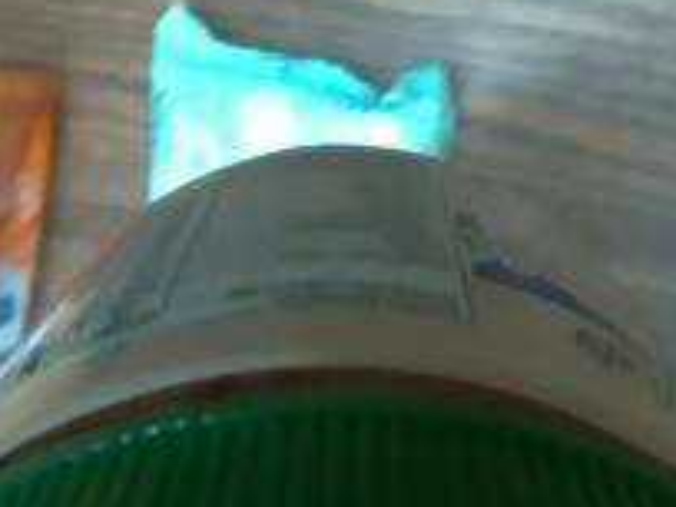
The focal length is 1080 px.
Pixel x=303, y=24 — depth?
27.1 centimeters

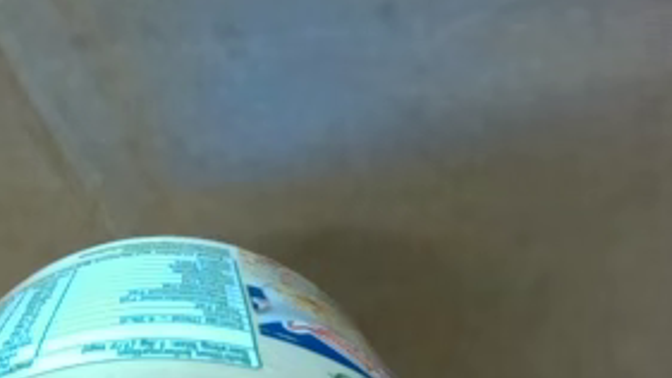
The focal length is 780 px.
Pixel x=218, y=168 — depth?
15.3 centimeters

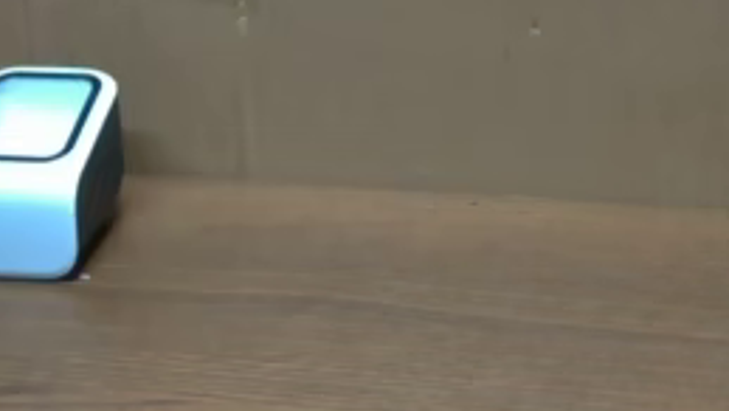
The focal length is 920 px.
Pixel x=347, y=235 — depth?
57.0 centimeters

